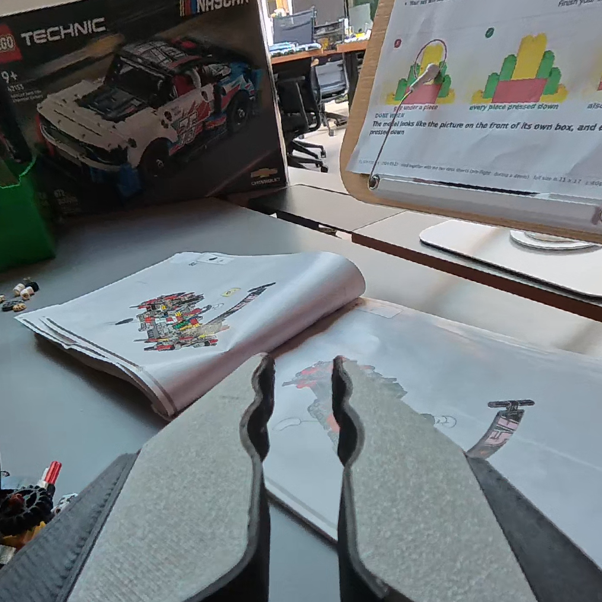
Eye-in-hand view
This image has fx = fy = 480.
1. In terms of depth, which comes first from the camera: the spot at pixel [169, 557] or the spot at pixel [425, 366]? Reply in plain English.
The spot at pixel [169, 557] sits closer.
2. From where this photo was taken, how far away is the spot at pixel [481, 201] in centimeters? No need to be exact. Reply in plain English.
Its depth is about 36cm.
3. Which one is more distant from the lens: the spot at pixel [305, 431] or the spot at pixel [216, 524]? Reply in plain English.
That's the spot at pixel [305, 431].
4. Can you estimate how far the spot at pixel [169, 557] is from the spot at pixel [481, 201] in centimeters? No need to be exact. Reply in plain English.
approx 34cm
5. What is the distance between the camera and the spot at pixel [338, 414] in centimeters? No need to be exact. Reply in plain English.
Close to 13cm.
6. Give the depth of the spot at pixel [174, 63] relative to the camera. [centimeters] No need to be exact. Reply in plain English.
The camera is 76cm from the spot at pixel [174, 63].
